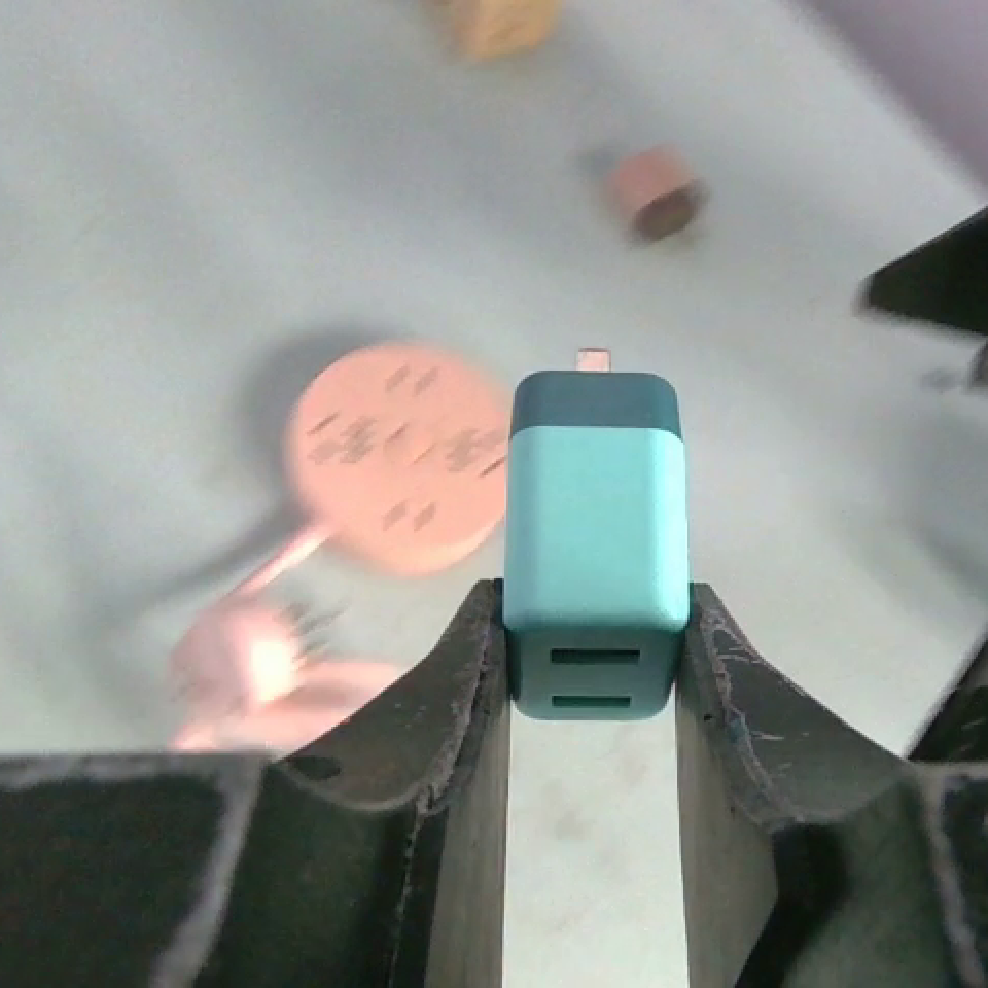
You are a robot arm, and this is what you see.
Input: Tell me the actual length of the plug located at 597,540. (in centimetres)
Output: 5.4 centimetres.
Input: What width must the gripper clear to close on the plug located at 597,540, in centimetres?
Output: 2.5 centimetres.
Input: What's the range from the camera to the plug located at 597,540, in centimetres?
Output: 12.4 centimetres.
